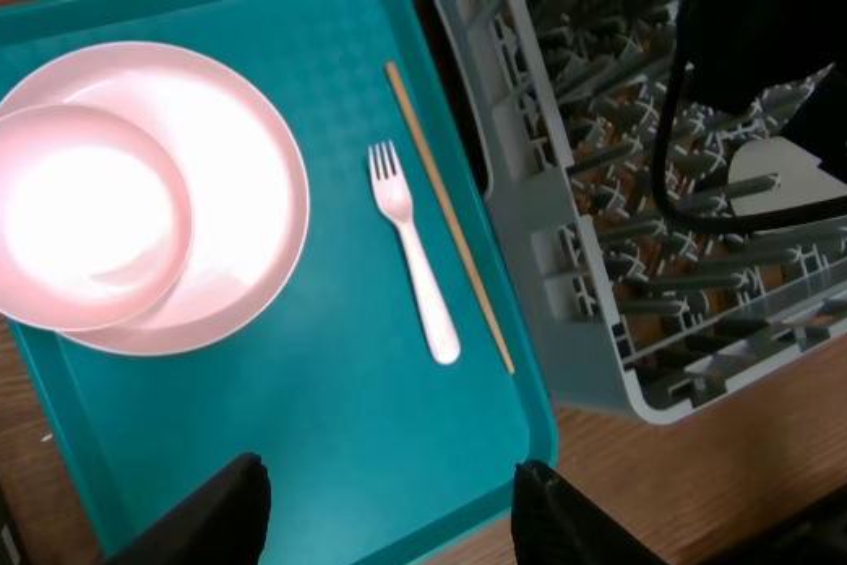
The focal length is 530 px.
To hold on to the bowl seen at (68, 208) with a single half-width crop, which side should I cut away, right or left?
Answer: right
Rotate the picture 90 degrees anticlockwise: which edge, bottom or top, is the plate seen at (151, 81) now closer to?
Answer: bottom
